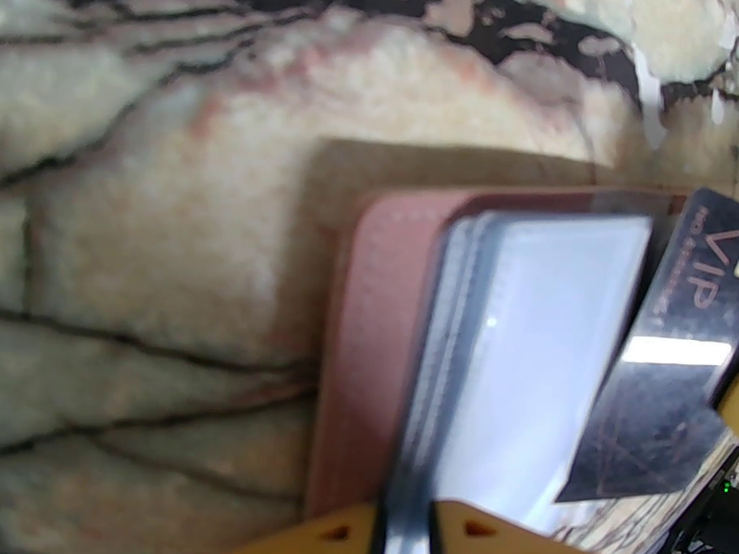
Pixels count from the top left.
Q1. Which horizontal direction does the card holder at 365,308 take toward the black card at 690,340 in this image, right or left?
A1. right

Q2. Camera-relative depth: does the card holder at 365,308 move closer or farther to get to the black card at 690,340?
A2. farther

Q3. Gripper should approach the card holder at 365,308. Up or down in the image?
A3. up

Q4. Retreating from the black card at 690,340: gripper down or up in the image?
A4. down

